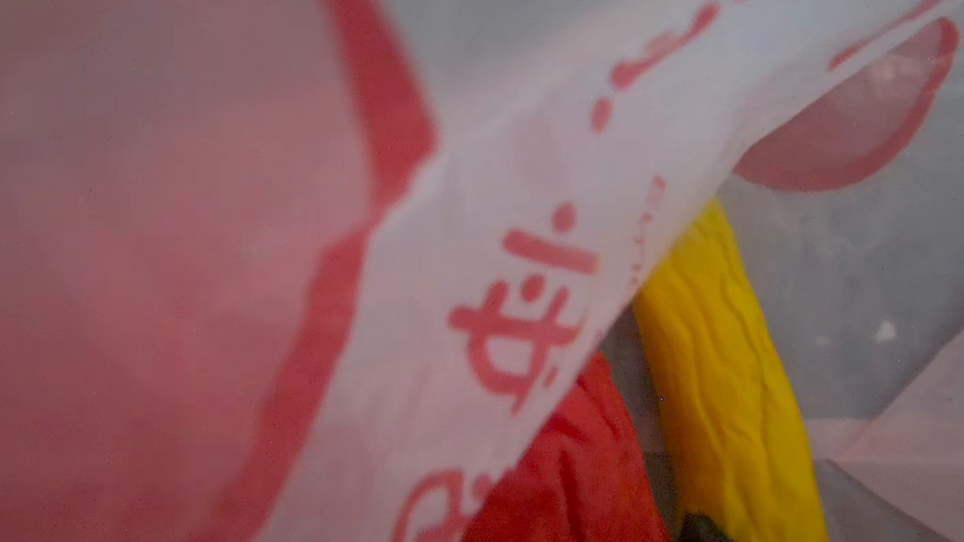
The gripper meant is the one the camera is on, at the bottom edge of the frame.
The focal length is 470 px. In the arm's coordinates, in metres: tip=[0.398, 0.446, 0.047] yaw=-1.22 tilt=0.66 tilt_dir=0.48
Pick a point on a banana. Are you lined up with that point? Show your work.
Banana: pixel (729, 400)
Going straight down, the gripper lands at: (496, 534)
Gap right in the image ≈ 0.049 m
Gap up in the image ≈ 0.024 m
Image right, in the arm's axes = (cos(yaw), sin(yaw)) = (cos(-1.22), sin(-1.22)) = (0.344, -0.939)
Image up, in the arm's axes = (-sin(yaw), cos(yaw)) = (0.939, 0.344)
Move = gap right × image right + gap up × image up = 0.049 × (0.344, -0.939) + 0.024 × (0.939, 0.344) = (0.039, -0.038) m
New position = tip + move = (0.398, 0.446) + (0.039, -0.038) = (0.437, 0.408) m
Distance to move = √(0.039² + (-0.038)²) = 0.054 m
Lined up (within 0.02 m)? 0.054 ≥ 0.02, so no
